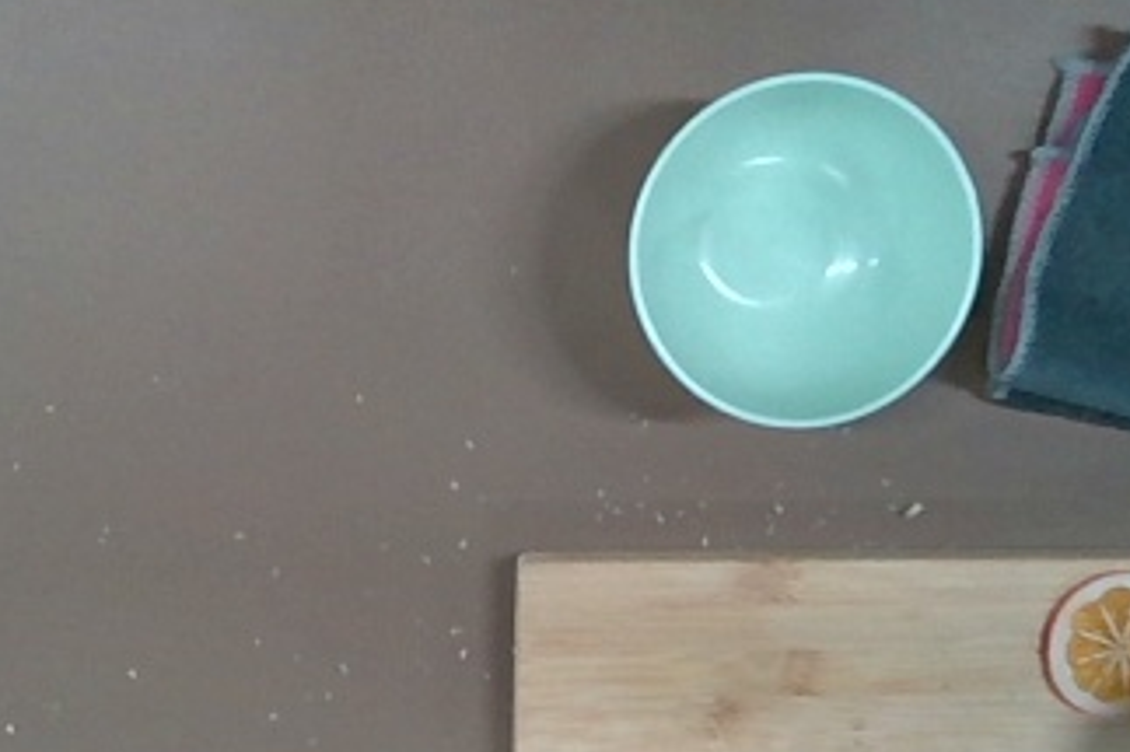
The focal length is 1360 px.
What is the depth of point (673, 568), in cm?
51.5
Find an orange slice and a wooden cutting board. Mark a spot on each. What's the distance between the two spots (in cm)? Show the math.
Orange slice: pixel (1121, 634), depth: about 51.8 cm
Wooden cutting board: pixel (848, 722), depth: about 52.6 cm
Offset across the image: about 10.9 cm
Depth offset = 52.6 - 51.8 = 0.8 cm
Distance = sqrt(offset across the image^2 + depth offset^2) = sqrt(10.9^2 + 0.8^2) = 10.9 cm
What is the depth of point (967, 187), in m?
0.45
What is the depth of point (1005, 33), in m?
0.49
